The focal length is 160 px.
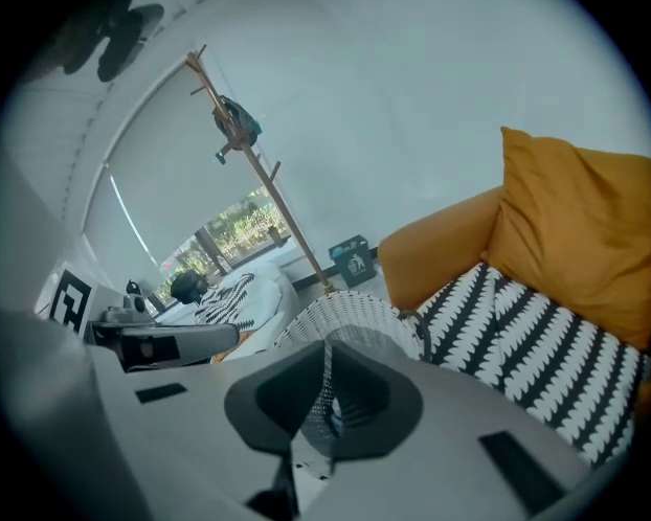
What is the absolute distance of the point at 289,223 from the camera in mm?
699

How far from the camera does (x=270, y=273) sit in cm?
102.7

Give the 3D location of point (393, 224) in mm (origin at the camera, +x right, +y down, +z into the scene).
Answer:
(500, -269, 1110)

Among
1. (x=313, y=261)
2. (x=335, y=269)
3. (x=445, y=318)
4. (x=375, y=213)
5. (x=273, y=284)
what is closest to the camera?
(x=445, y=318)

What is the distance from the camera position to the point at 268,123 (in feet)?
2.750

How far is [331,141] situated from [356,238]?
26.25 inches

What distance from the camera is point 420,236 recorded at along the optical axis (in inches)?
12.66

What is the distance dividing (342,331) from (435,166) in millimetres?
998

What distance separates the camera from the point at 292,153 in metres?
0.932

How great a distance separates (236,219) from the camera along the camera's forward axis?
4.381 ft

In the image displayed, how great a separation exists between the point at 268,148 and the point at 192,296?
5.033 feet

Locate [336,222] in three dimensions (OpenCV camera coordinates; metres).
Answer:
(0.079, -0.277, 1.125)

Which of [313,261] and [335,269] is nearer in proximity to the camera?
[313,261]

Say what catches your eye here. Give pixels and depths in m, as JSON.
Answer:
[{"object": "basket", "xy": [355, 309], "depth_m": 0.474}]

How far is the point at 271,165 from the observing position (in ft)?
3.178

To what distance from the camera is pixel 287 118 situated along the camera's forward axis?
0.826 metres

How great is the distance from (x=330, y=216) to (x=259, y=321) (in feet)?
2.695

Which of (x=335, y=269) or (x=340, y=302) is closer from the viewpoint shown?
(x=340, y=302)
